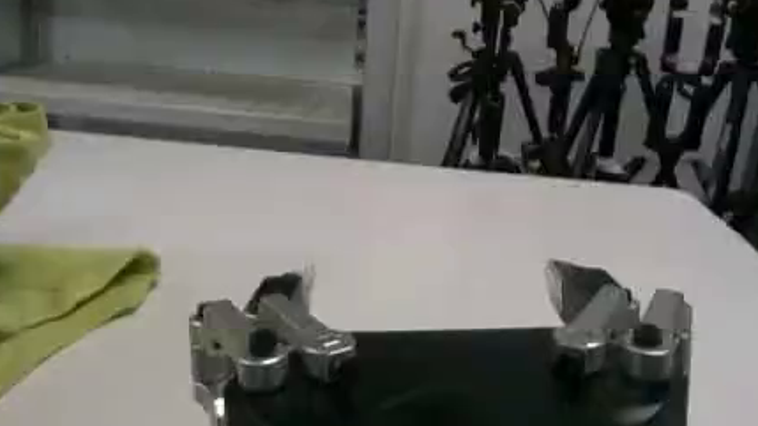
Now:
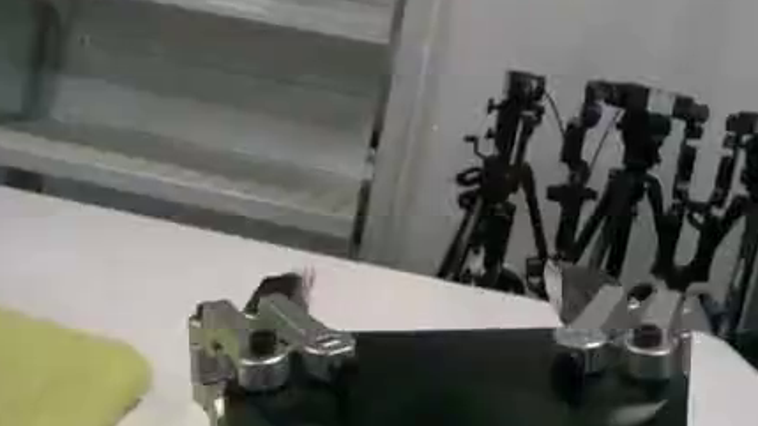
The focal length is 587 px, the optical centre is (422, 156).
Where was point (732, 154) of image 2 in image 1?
[719, 22]
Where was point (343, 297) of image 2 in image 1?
[334, 189]
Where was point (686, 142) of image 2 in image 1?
[672, 14]
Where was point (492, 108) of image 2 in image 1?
[475, 1]
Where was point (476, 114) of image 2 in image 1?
[461, 8]
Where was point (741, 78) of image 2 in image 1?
out of view
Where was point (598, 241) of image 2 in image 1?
[589, 122]
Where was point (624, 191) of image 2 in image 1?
[612, 70]
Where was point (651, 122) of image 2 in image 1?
out of view
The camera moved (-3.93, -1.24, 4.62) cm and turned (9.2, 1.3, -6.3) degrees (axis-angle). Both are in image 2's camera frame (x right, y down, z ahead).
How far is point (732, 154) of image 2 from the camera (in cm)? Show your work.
Match in image 1: (719, 22)
Lens distortion: small
With the camera's turn undone = (719, 22) rotated by (-9.2, -1.3, 6.3) degrees = (705, 151)
Disparity in x = 705 - 732 = -27 px
Pixels from centre = 705 - 422 = 283 px
Depth = (focal length × move right - pixels from centre × move ahead) / disparity = (587 × (-3.93) - 283 × 4.62) / (-27) = (-2306.91 - 1307.46) / (-27) = -3614.37 / (-27) = 133.9 cm
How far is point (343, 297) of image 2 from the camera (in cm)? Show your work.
Match in image 1: (334, 189)
Lens distortion: small
With the camera's turn undone = (334, 189) rotated by (-9.2, -1.3, 6.3) degrees = (310, 274)
Disparity in x = 310 - 343 = -33 px
Pixels from centre = 310 - 422 = -112 px
Depth = (focal length × move right - pixels from centre × move ahead) / disparity = (587 × (-3.93) - (-112) × 4.62) / (-33) = (-2306.91 - (-517.44)) / (-33) = -1789.47 / (-33) = 54.2 cm
